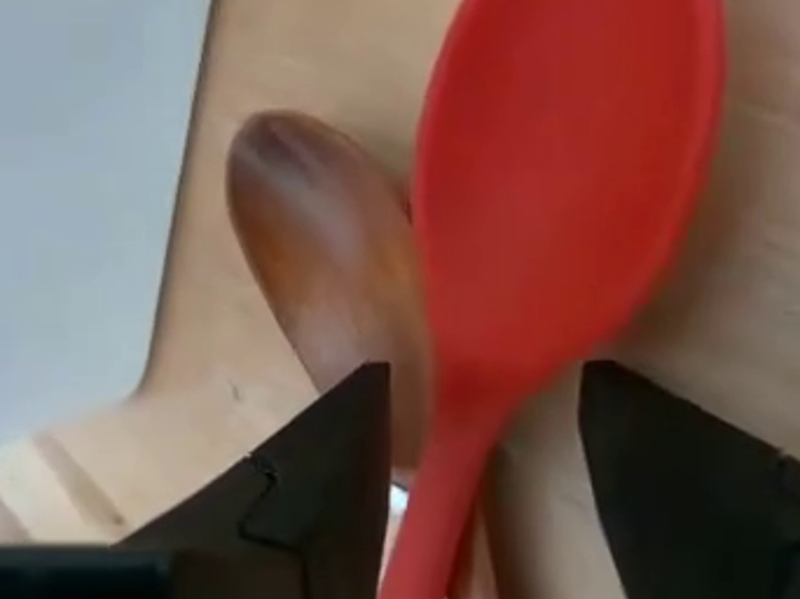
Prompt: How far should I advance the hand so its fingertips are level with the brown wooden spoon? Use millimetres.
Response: 21 mm

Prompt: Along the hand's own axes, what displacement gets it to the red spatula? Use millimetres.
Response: right by 10 mm / up by 39 mm / forward by 0 mm

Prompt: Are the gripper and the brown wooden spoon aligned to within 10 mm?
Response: no

